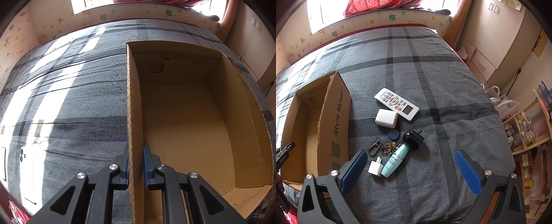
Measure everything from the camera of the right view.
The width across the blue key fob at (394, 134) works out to 31mm.
